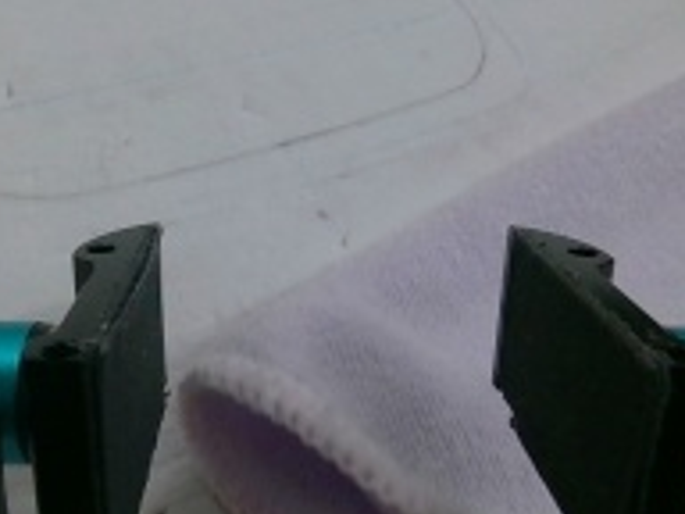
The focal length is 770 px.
nearest to cam (pixel (x=597, y=355)|pixel (x=433, y=108)) - Pixel (x=597, y=355).
farther from viewpoint pixel (x=69, y=390) vs pixel (x=569, y=412) - Pixel (x=569, y=412).
nearest pick (pixel (x=440, y=62), pixel (x=280, y=140)) - Pixel (x=280, y=140).
distance from pixel (x=433, y=108) to pixel (x=280, y=140) - 4.1 cm.
distance from pixel (x=440, y=62) to pixel (x=315, y=112) - 4.2 cm.
